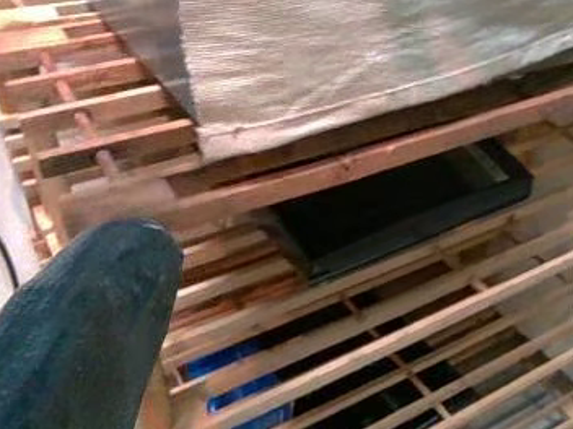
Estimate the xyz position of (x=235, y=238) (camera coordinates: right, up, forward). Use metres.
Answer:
(-0.046, -0.022, 0.610)

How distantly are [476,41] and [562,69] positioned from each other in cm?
12.4

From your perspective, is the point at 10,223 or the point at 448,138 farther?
the point at 10,223

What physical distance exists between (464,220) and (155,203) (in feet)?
1.181

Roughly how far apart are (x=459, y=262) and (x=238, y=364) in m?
0.257

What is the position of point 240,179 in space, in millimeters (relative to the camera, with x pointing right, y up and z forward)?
(-24, 18, 347)

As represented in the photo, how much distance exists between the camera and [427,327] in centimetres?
52.2

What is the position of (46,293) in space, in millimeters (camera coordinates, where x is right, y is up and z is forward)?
(-26, -9, 74)

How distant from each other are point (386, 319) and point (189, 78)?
1.005 ft

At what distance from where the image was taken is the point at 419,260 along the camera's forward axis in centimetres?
61.1

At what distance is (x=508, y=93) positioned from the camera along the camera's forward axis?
422 millimetres

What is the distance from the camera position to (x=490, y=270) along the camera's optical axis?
575 millimetres

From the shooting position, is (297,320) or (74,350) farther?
(297,320)

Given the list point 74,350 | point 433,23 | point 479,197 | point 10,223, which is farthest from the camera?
point 10,223

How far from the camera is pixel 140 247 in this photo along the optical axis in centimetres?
9.2

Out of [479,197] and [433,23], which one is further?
[479,197]

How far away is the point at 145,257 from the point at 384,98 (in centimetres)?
27.7

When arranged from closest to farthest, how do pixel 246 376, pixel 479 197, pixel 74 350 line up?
1. pixel 74 350
2. pixel 246 376
3. pixel 479 197

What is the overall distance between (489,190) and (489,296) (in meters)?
0.119

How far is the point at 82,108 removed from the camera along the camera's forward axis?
40.3cm

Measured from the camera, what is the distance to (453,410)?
704 mm

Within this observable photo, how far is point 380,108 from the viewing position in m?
0.353

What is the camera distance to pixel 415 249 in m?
0.595
